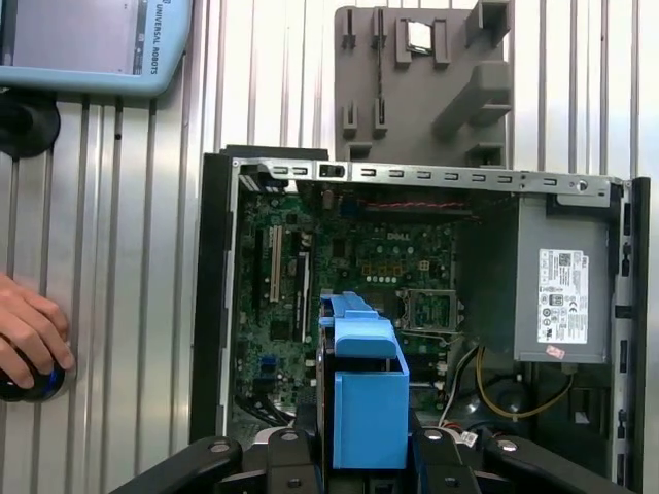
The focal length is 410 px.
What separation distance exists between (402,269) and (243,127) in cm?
25.5

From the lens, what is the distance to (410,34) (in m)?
0.48

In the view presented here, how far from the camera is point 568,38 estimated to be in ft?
1.68

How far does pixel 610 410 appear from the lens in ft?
1.08

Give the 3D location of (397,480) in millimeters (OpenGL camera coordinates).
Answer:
(20, -64, -113)

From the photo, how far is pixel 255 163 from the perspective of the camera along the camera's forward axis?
0.32 m

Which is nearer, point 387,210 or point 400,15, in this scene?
point 387,210

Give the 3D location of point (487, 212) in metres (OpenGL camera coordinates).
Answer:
(0.158, 0.039, -0.401)

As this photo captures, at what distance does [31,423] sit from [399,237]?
1.586ft

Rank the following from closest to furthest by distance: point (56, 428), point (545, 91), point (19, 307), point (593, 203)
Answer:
1. point (593, 203)
2. point (19, 307)
3. point (56, 428)
4. point (545, 91)

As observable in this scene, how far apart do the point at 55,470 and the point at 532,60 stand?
765mm

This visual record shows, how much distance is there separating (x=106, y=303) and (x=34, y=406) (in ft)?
0.48

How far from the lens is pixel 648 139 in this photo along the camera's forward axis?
510 mm

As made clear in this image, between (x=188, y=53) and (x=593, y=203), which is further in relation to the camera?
(x=188, y=53)

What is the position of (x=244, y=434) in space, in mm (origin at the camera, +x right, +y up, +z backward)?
(-89, -197, -437)

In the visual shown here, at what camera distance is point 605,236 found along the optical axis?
0.34 metres

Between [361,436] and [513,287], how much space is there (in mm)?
274

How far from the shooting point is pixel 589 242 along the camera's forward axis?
0.34 metres

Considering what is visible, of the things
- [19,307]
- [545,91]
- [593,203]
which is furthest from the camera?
[545,91]

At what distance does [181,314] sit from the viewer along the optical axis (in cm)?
48.5

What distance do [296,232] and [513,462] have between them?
15.04 inches

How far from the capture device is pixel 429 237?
1.567 feet
